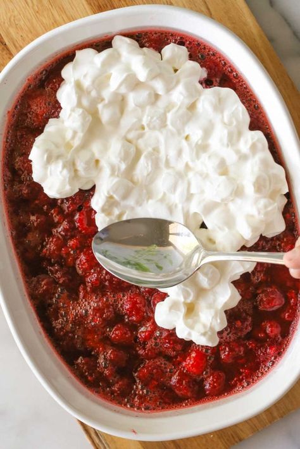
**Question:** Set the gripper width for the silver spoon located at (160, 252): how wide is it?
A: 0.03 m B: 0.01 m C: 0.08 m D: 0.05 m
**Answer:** D

